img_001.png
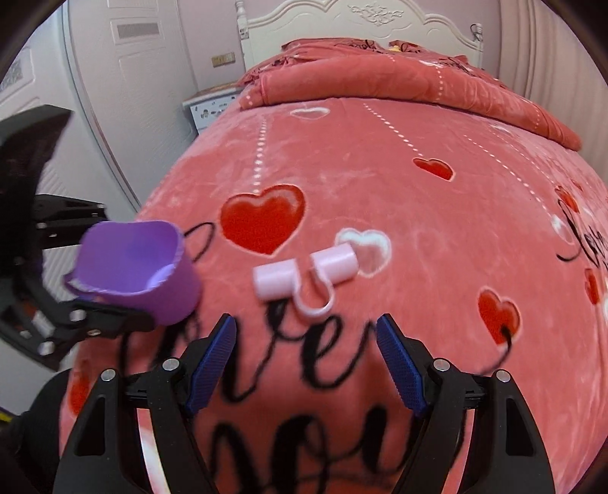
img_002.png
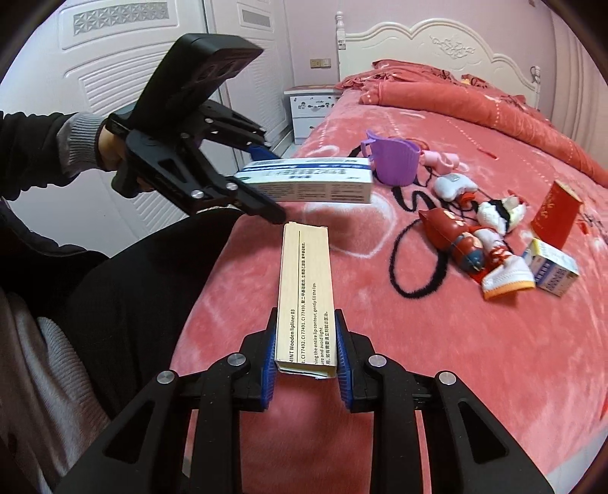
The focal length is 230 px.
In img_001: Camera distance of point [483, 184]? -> Approx. 23.8 centimeters
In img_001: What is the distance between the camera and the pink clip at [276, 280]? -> Approx. 14.7 centimeters
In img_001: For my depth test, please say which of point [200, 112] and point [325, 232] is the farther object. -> Point [200, 112]
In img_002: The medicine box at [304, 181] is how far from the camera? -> Approx. 15.7 centimeters
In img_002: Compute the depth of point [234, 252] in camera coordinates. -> Approx. 21.4 centimeters
